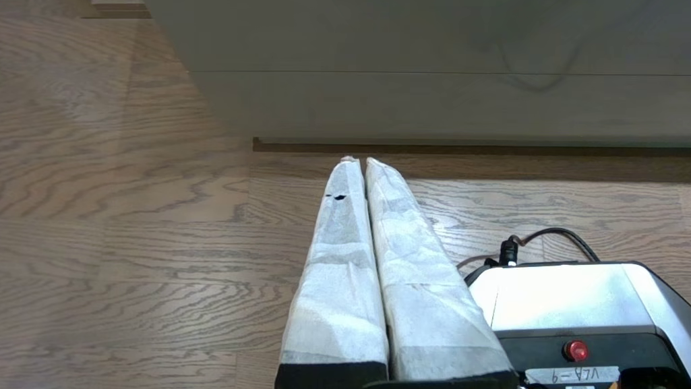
Q: hey which is further back, the surface at column 29, row 99 or the surface at column 245, row 371
A: The surface at column 29, row 99, I'd say.
Q: Checking: how far is the surface at column 92, row 322 from my camera right now?
A: The depth is 878mm.
Q: whether the surface at column 245, row 185 is farther from the viewer than the surface at column 304, row 115
Write 1 for yes and 0 for no.
A: 1
Q: Which is closer: the surface at column 349, row 25, the surface at column 554, row 193?
A: The surface at column 349, row 25 is nearer.
Q: Taking depth into account, what's the distance between the surface at column 92, row 322 and the surface at column 554, row 193?
A: That's roughly 1012mm.
